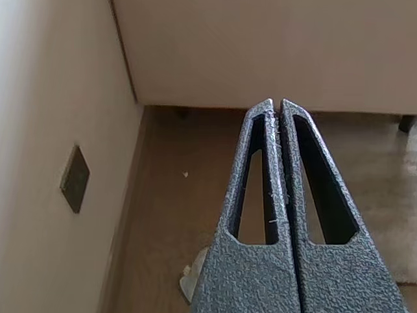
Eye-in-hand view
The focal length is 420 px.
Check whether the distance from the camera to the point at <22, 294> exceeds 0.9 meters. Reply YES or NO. NO.
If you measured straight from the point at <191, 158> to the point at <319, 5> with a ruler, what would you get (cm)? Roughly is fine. 54
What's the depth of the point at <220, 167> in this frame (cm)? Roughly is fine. 114
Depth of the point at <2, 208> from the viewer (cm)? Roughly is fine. 49
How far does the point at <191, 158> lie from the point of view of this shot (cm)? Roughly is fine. 117
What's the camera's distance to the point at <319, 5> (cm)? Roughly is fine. 81
